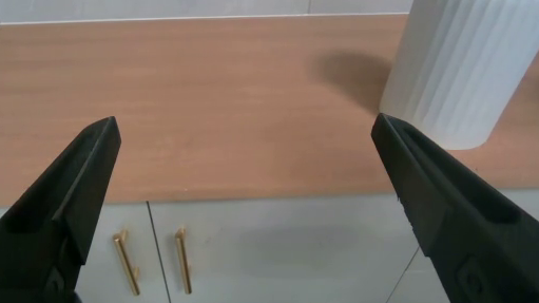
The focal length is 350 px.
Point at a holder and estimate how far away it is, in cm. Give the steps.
Location: (470, 53)
Opposite edges: (410, 12), (522, 76)
Span in the image = √((522 − 410)² + (76 − 12)²) = 129 px
Actual span ≈ 14.4 cm
Depth = focal length × actual span / span in the image = 350 × 14.4 / 129 = 39.1 cm
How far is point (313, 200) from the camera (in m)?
0.43
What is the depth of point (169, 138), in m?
0.47
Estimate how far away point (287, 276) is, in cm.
55.9
